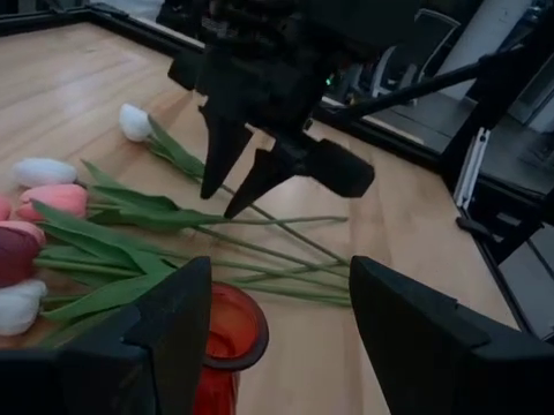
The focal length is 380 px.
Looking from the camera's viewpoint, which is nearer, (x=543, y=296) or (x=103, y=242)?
(x=103, y=242)

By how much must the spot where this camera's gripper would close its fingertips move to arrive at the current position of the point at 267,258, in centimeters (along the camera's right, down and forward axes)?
(-1.2, 2.7, 23.6)

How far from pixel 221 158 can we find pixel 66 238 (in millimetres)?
137

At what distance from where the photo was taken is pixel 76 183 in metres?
0.304

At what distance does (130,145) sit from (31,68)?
0.635 feet

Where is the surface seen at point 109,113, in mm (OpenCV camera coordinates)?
(-203, -114, 439)

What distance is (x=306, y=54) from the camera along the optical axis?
0.825 ft

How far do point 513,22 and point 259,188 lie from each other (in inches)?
201.14

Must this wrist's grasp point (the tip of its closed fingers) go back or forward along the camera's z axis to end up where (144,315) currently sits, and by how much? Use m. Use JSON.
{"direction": "back", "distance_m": 0.043}

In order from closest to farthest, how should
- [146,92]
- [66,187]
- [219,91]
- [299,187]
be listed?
[219,91], [66,187], [299,187], [146,92]

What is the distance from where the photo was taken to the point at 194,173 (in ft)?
1.306

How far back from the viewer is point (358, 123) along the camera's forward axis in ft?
2.365

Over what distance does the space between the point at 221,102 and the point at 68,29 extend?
0.539 metres

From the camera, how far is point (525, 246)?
9.461 feet

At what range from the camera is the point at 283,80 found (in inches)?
9.55

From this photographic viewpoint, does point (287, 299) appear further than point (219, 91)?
Yes

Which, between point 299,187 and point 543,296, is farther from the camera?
point 543,296

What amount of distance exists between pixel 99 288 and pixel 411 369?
0.216 m

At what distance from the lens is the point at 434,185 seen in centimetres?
67.6

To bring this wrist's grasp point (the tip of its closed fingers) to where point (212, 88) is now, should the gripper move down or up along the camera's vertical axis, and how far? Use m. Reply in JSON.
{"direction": "up", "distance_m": 0.096}

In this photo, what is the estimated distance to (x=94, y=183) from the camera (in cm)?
33.1

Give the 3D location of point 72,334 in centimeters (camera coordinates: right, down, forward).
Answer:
(-12.4, 7.7, 21.6)

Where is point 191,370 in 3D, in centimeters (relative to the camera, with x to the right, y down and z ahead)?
(-1.9, 3.6, 8.0)

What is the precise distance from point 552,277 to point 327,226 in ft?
9.297

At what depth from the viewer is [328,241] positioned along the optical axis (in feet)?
1.334

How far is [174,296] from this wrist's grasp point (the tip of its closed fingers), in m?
0.041

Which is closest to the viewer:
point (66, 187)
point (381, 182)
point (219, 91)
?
point (219, 91)
